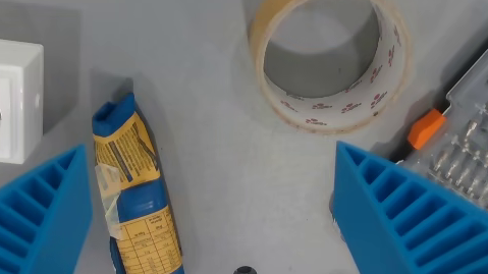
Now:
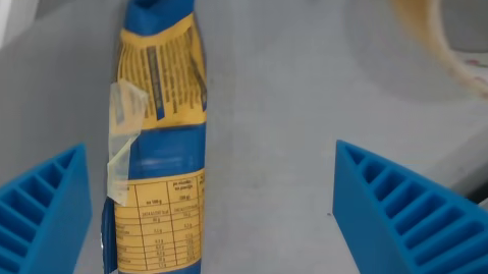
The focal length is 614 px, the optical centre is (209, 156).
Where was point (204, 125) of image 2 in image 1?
[161, 178]
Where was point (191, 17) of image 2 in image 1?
[134, 116]
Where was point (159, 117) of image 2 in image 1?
[129, 180]
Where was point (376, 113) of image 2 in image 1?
[274, 146]
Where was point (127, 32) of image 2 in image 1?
[95, 135]
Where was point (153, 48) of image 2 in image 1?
[112, 142]
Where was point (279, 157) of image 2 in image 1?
[219, 187]
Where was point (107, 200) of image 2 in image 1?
[110, 238]
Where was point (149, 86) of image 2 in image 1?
[117, 163]
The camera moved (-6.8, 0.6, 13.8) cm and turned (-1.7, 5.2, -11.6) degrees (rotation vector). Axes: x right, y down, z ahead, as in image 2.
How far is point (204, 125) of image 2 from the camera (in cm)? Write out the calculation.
In image 1: (161, 178)
Lens distortion: small
With the camera's turn undone = (161, 178) rotated by (1.7, -5.2, 11.6) degrees = (103, 144)
Parallax in x = 103 - 204 = -101 px
Pixels from centre = 103 - 209 = -106 px
Depth = (focal length * move right - pixels from centre * move ahead) / parallax = (614 * (-6.8) - (-106) * 13.8) / (-101) = (-4175.2 - (-1462.8)) / (-101) = -2712.4 / (-101) = 26.9 cm
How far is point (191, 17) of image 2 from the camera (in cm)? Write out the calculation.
In image 1: (134, 116)
Lens distortion: small
With the camera's turn undone = (134, 116) rotated by (1.7, -5.2, 11.6) degrees = (88, 77)
Parallax in x = 88 - 191 = -103 px
Pixels from centre = 88 - 209 = -121 px
Depth = (focal length * move right - pixels from centre * move ahead) / parallax = (614 * (-6.8) - (-121) * 13.8) / (-103) = (-4175.2 - (-1669.8)) / (-103) = -2505.4 / (-103) = 24.3 cm
